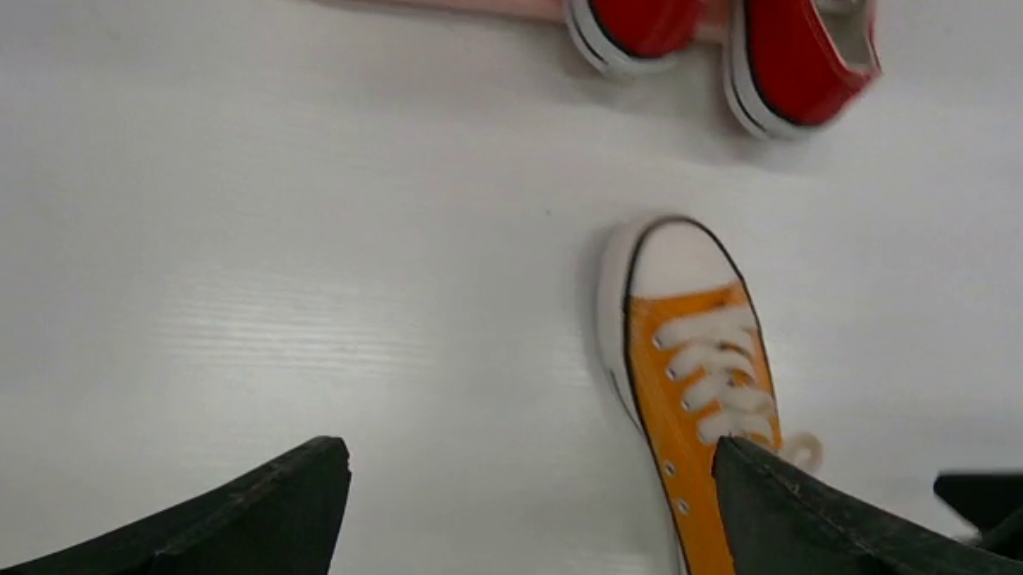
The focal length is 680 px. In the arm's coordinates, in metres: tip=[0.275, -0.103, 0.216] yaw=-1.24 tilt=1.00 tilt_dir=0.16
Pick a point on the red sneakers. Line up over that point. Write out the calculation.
Red sneakers: at (789, 54)
Spot straight below the gripper: (447, 444)
Gap right in the image ≈ 0.153 m
Gap up in the image ≈ 0.183 m
Image right, in the arm's axes = (cos(yaw), sin(yaw)) = (cos(-1.24), sin(-1.24)) = (0.325, -0.946)
Image up, in the arm's axes = (-sin(yaw), cos(yaw)) = (0.946, 0.325)
Move = gap right * image right + gap up * image up = 0.153 * (0.325, -0.946) + 0.183 * (0.946, 0.325) = (0.223, -0.085) m
New position = tip + move = (0.275, -0.103) + (0.223, -0.085) = (0.498, -0.188) m
Length of the move = sqrt(0.223^2 + (-0.085)^2) = 0.239 m
Lined up to begin with (within 0.02 m)? 0.239 >= 0.02, so no
